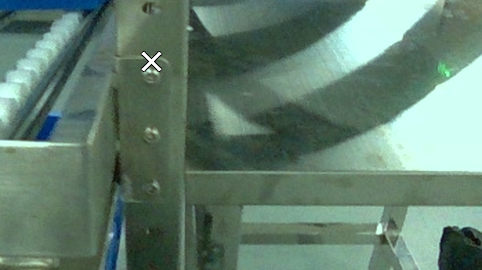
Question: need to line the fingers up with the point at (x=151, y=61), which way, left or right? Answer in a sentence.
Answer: That's left.

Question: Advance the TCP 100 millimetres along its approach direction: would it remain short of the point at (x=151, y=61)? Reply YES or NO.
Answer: YES

